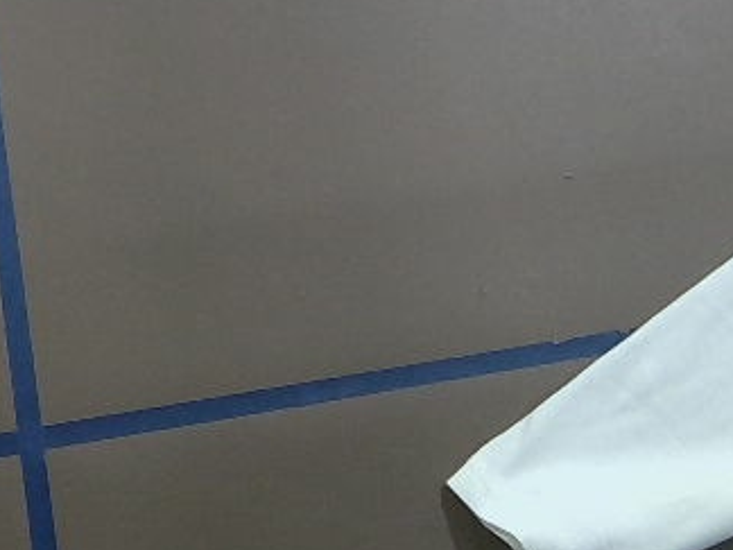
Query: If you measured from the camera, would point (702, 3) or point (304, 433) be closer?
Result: point (304, 433)
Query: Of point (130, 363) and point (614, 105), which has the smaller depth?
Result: point (130, 363)
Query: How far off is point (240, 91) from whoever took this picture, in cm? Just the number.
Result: 48.0
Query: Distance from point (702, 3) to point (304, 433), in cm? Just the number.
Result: 29.1
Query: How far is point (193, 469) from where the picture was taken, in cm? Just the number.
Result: 43.9
